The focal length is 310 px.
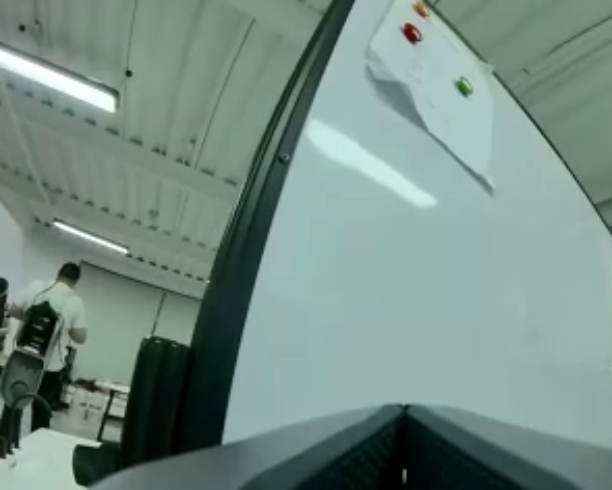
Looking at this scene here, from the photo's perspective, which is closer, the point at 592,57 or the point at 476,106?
the point at 476,106

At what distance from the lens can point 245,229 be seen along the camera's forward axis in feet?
0.525

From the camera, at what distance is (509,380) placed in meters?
0.224

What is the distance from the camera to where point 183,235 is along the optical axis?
4432 mm

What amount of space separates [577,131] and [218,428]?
2382 millimetres

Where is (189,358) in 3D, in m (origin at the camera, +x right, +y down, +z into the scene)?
(-0.050, 0.046, 0.131)

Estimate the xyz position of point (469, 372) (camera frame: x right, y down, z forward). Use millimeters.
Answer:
(120, 100, 204)

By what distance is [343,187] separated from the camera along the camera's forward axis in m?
0.200

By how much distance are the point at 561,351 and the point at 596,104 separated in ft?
6.492

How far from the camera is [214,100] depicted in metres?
2.175

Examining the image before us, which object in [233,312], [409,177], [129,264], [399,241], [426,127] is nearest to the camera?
[233,312]

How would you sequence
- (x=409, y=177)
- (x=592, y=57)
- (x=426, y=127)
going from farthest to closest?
(x=592, y=57) > (x=426, y=127) > (x=409, y=177)

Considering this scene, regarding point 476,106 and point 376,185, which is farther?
point 476,106

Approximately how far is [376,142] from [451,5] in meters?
1.560

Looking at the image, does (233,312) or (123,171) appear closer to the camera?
(233,312)

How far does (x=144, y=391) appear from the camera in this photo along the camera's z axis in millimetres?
115

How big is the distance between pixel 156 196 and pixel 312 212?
3.841 meters

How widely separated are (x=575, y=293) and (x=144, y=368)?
548 millimetres

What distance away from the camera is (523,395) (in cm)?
23.0

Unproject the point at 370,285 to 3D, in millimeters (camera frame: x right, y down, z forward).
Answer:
(38, 25, 187)

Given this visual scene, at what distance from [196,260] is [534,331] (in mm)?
5208

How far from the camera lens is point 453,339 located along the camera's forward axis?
206mm

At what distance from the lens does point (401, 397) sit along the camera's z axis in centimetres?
17.1
